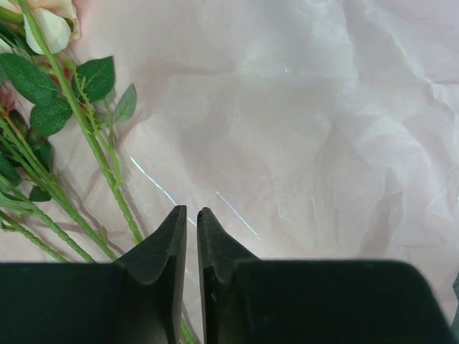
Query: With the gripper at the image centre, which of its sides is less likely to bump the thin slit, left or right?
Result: Right.
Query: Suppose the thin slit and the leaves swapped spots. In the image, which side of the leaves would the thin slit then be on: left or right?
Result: Left.
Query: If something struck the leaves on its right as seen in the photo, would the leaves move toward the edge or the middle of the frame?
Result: The edge.
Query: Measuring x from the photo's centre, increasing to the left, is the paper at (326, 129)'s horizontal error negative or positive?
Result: Negative.
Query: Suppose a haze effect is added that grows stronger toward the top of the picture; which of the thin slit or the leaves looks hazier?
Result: The leaves.
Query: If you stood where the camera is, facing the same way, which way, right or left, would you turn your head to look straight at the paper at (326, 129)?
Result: Right.
